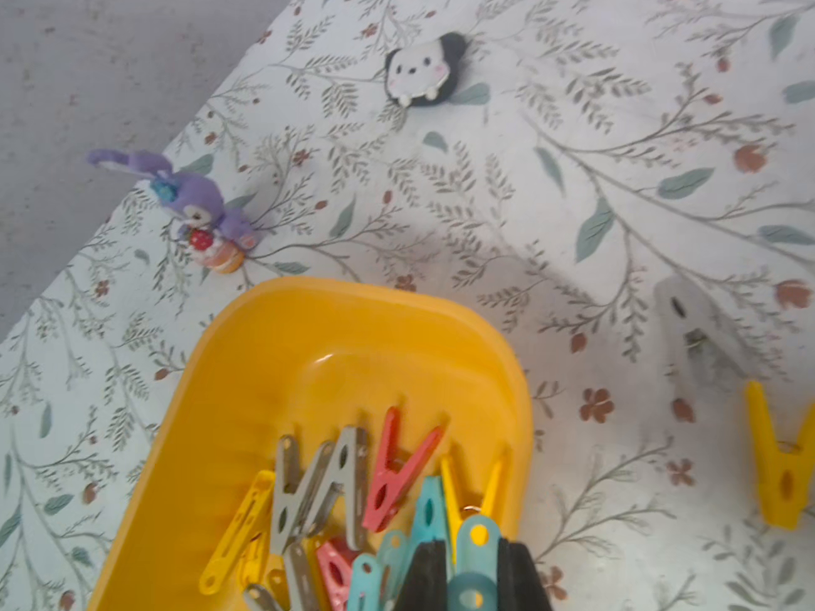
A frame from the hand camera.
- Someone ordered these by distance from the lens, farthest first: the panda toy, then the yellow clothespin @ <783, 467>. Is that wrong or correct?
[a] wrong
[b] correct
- [b] correct
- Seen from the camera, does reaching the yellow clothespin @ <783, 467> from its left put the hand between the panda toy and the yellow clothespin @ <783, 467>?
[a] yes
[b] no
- [a] yes
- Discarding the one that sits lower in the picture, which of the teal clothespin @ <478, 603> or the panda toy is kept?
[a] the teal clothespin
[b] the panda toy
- [b] the panda toy
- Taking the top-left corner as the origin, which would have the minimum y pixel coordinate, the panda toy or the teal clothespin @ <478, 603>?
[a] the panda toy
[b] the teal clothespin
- [a] the panda toy
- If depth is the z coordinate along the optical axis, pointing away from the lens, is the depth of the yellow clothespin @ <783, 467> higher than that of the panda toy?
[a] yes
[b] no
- [b] no
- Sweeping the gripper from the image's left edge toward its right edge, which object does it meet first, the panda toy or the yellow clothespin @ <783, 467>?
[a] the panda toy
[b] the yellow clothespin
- [a] the panda toy
